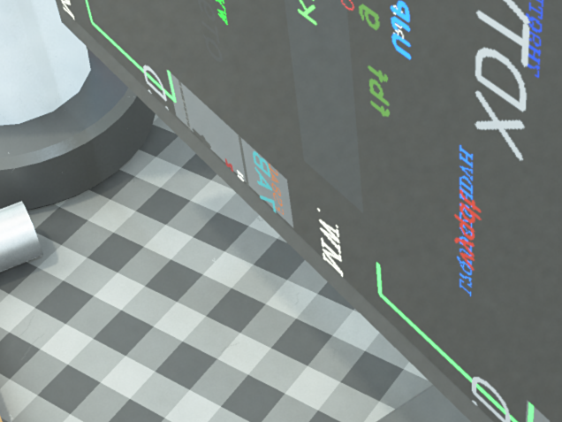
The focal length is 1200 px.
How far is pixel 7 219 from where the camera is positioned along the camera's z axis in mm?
546

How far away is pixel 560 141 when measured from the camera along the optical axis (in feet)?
0.765

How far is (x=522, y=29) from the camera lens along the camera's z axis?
22.7 cm

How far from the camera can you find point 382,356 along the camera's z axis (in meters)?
0.501

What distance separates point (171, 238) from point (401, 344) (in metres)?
0.232

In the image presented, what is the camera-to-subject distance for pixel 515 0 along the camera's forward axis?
22.4cm

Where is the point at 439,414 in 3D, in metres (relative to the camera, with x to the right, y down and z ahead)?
(0.062, 0.079, 0.465)

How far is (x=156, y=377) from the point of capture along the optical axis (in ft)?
1.660

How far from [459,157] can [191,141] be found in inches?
6.79

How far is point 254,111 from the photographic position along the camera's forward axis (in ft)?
1.185

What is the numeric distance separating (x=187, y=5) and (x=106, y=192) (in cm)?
23.9

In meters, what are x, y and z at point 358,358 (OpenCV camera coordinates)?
(0.032, 0.062, 0.502)

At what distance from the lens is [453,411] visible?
465 millimetres

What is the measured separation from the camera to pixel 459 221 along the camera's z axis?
28.4 cm

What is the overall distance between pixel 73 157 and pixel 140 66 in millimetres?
150

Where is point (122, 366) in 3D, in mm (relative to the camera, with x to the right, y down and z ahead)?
(-68, 66, 512)
